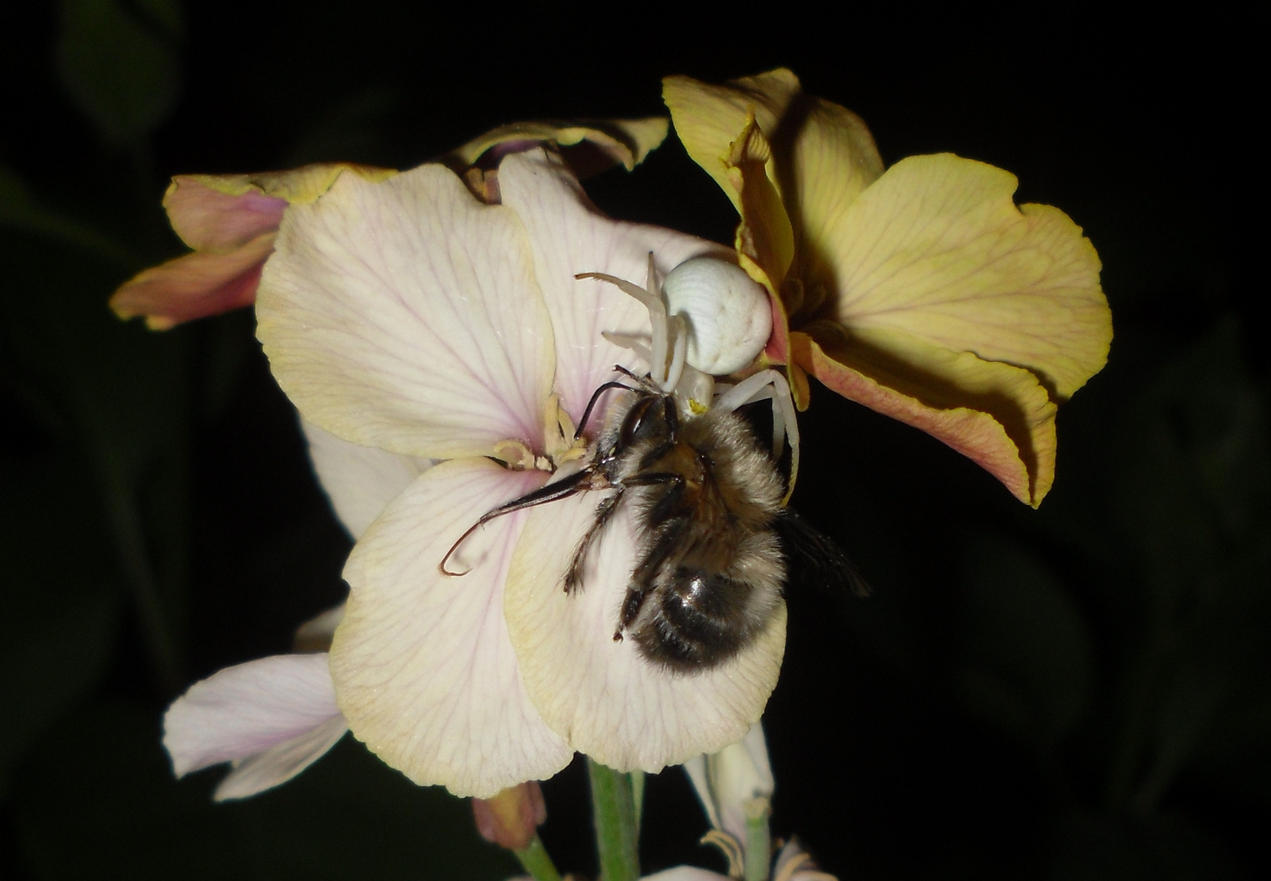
Quick question, how long is the yellow flower near (903,272)?
A) 0.7 centimetres B) 2.6 centimetres C) 1.3 centimetres D) 0.4 centimetres
B
What's the depth to the pink-tinged petal near (442,639)?
A) 17.7 centimetres B) 26.8 centimetres C) 7.8 centimetres D) 11.7 centimetres
C
Please estimate the real-world length of the white crab spider near (708,342), taking its longest visible dimension. [centimetres]
1.2 centimetres.
